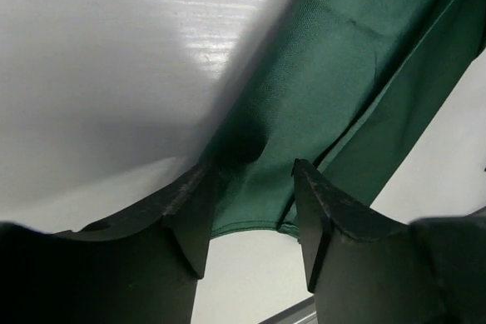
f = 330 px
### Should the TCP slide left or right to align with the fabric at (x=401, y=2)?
Should be right.

